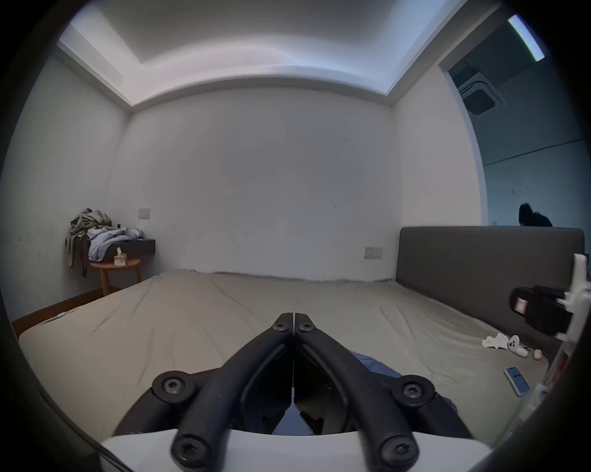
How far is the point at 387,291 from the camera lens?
115.0 centimetres

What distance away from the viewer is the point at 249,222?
4.529 feet

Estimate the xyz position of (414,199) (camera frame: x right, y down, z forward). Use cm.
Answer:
(102.2, -32.1, 127.3)

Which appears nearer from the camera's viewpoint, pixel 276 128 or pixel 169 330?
pixel 169 330

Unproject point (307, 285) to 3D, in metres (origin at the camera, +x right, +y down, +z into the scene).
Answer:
(0.088, 0.358, 1.269)

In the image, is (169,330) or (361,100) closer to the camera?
(169,330)

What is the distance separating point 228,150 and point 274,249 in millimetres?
961

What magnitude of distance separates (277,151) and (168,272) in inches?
53.79

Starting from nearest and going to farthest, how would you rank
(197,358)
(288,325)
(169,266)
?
(288,325) < (197,358) < (169,266)

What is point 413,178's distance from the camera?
125.7cm

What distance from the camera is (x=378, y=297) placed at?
104.1 cm

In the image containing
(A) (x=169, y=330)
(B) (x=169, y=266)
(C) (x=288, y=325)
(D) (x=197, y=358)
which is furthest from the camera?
(B) (x=169, y=266)

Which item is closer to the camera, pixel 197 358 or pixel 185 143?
pixel 197 358

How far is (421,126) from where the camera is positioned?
1050 millimetres

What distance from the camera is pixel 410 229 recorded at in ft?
4.102

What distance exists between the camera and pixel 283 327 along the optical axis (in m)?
0.090

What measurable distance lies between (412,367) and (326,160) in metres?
1.485

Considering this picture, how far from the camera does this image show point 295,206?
1396 mm

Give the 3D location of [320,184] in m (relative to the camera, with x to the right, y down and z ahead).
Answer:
(0.205, -0.438, 1.400)

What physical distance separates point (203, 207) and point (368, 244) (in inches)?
57.19

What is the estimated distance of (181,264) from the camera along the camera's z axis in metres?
1.356

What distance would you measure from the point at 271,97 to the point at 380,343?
2022 mm

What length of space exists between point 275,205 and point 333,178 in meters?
0.531
